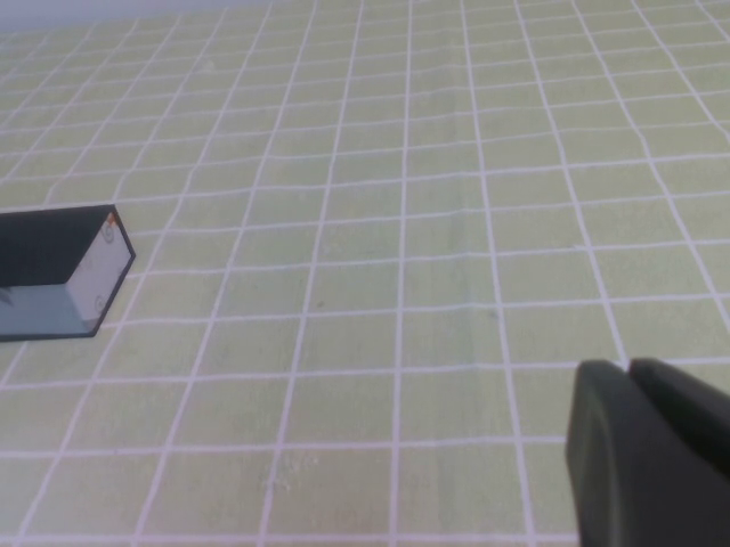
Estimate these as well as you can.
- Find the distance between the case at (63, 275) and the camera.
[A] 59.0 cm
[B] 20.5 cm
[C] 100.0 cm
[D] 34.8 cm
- D
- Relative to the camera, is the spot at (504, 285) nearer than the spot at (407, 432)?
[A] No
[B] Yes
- A
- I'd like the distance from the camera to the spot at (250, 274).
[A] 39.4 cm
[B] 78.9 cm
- A
